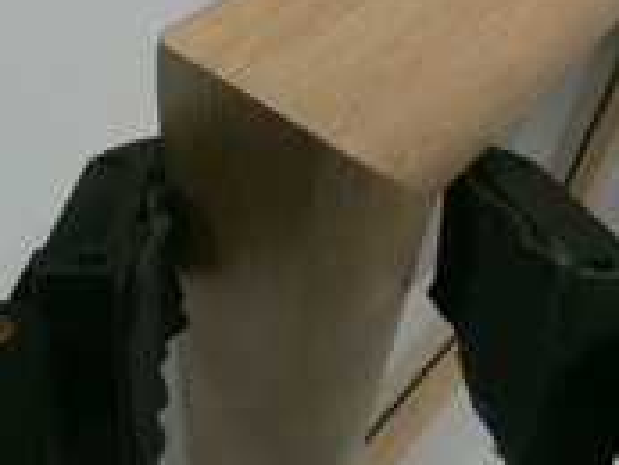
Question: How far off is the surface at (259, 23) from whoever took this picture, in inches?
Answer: Maybe 3.3 inches.

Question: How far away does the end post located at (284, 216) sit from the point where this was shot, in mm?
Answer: 84 millimetres, roughly.

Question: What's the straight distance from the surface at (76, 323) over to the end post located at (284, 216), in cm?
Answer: Close to 2.4 centimetres.

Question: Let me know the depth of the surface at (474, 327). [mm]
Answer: Approximately 90 millimetres.

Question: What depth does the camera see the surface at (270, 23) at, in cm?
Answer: The surface at (270, 23) sits about 8.5 centimetres away.

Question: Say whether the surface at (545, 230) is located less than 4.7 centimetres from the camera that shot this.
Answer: no

